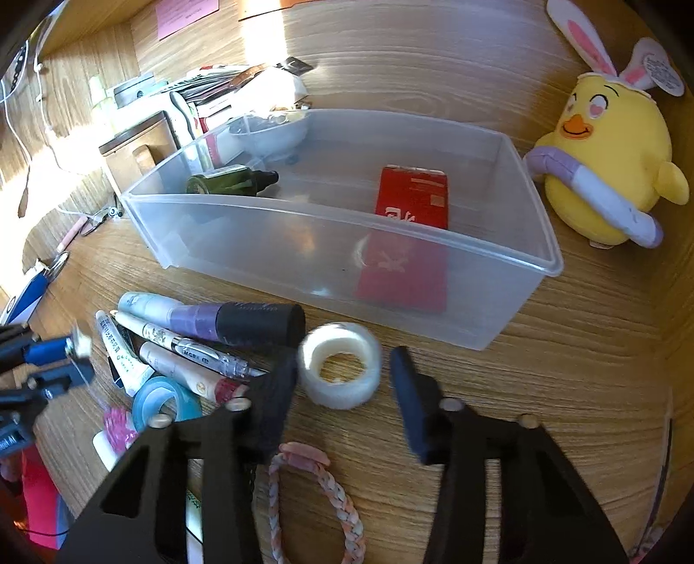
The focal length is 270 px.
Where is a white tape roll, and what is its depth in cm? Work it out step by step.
Location: (331, 339)
Edge pixels: (339, 322), (339, 408)
Apparent span = 408 − 322 = 86 px
Real span ≈ 3.9 cm
Distance = focal length × real span ÷ apparent span = 270 × 3.9 ÷ 86 = 12.2 cm
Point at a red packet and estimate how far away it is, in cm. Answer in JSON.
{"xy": [403, 273], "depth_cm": 10.6}
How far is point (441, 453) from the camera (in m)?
0.063
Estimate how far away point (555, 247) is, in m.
0.078
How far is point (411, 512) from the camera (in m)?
0.084
